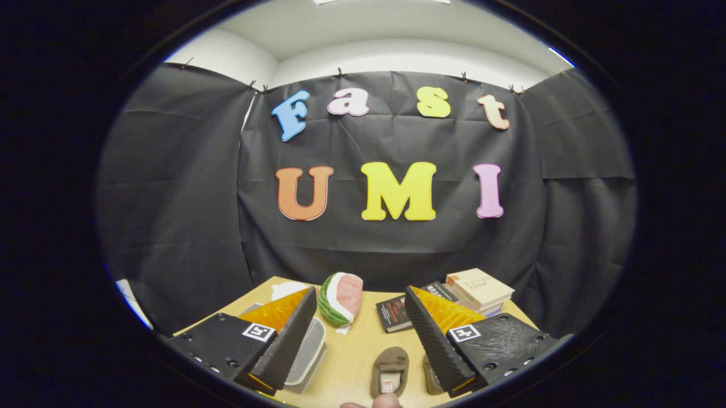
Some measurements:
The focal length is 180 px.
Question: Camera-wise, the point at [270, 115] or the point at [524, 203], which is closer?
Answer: the point at [524, 203]

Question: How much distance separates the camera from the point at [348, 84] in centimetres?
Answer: 89.6 centimeters

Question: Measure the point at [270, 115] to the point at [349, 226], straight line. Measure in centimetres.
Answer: 100.9 centimeters

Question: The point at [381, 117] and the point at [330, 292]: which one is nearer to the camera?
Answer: the point at [330, 292]

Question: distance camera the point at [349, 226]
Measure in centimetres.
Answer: 88.0 centimeters

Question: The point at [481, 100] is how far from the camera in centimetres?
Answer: 77.5 centimeters

